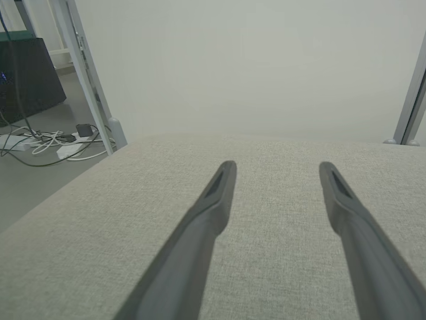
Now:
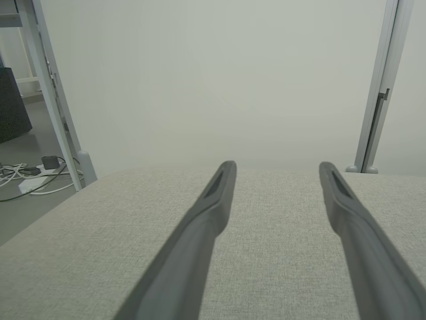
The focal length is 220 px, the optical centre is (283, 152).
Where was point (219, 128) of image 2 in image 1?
[248, 96]
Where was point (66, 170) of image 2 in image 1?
[99, 138]
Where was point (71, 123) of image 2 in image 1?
[100, 89]
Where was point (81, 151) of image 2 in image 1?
[112, 118]
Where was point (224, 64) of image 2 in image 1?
[255, 22]
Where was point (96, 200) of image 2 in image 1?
[128, 163]
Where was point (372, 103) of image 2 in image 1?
[421, 67]
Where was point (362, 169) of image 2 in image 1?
[402, 141]
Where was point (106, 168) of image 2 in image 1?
[137, 136]
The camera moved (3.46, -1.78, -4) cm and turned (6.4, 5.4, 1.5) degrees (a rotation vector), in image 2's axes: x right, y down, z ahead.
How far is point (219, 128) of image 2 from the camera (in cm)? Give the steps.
Same point in image 1: (248, 96)
Lens distortion: small
Without the rotation = (248, 96) rotated by (-6.4, -5.4, -1.5) degrees = (226, 122)
Parallax in x = 226 − 219 = 7 px, too small to triangulate
Depth ≈ 73.5 cm
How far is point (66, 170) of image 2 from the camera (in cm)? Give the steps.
Same point in image 1: (99, 138)
Lens distortion: too large to triangulate
Depth ≈ 109.5 cm
